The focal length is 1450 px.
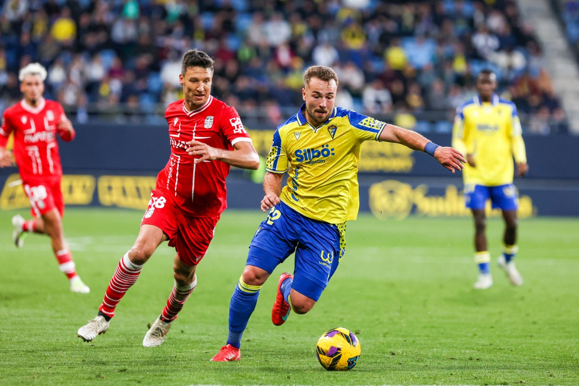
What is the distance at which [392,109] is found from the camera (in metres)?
41.6

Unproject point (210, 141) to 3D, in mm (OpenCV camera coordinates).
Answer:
(-652, -427, 11980)

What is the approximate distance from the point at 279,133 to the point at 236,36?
112 feet

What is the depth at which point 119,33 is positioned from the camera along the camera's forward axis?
4387 centimetres

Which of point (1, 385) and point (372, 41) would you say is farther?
point (372, 41)

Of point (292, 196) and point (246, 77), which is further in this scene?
point (246, 77)

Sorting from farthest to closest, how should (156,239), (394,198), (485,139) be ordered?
(394,198), (485,139), (156,239)

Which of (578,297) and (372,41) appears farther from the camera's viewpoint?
(372,41)

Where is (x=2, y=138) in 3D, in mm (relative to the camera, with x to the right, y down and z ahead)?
(-3652, -691, 18473)

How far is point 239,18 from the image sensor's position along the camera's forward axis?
46.6 meters

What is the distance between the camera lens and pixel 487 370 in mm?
10796

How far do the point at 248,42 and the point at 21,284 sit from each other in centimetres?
2613

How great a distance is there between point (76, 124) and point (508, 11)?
1786cm

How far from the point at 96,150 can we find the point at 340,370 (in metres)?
28.5

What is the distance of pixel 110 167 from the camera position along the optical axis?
128 feet

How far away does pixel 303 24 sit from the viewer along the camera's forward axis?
150 feet

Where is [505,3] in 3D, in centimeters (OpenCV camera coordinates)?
(753, -661, 5053)

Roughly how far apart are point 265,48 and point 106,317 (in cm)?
3261

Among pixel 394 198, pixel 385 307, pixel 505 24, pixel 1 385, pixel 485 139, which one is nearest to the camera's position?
pixel 1 385

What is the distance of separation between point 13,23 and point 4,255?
70.4ft

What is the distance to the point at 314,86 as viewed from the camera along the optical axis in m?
11.4

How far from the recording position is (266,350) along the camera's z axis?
1201 centimetres

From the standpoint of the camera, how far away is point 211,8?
47.0 m
